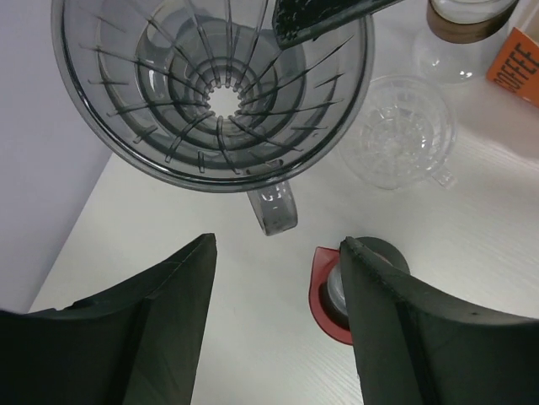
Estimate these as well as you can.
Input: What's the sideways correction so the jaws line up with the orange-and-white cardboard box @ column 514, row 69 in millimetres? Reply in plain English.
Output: The left/right displacement of the orange-and-white cardboard box relative to the tool tip is 206 millimetres right.
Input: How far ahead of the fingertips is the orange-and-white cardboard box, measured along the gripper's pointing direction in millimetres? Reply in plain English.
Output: Counting only the direction the gripper points, the orange-and-white cardboard box is ahead of the jaw tips by 191 millimetres.
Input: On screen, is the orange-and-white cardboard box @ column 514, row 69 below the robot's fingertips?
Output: No.
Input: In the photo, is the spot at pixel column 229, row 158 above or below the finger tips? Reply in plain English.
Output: The spot at pixel column 229, row 158 appears above the finger tips in the photo.
